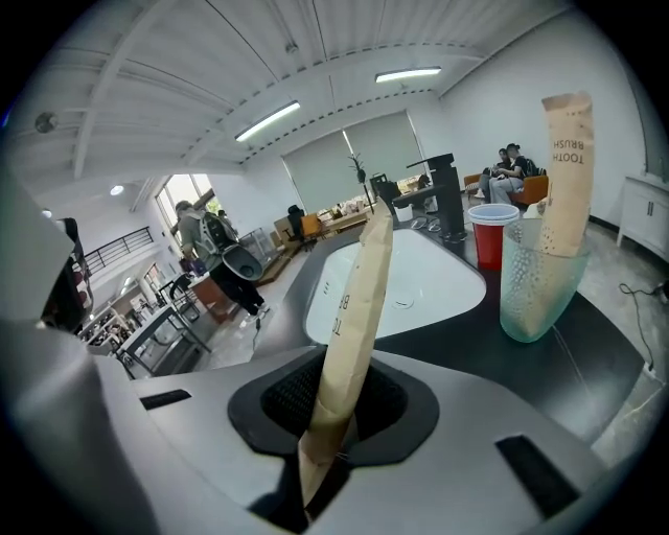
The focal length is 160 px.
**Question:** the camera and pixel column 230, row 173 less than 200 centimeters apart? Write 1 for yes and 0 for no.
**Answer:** 0

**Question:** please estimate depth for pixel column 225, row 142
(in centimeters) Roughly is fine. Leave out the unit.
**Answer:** 224

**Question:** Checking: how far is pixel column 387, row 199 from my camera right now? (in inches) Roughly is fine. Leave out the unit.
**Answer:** 135

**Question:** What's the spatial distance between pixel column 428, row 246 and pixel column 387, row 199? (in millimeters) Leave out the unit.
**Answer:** 3609

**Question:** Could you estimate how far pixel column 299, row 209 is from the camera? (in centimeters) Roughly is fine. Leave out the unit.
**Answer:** 395

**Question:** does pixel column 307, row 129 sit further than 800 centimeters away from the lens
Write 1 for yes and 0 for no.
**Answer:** 0

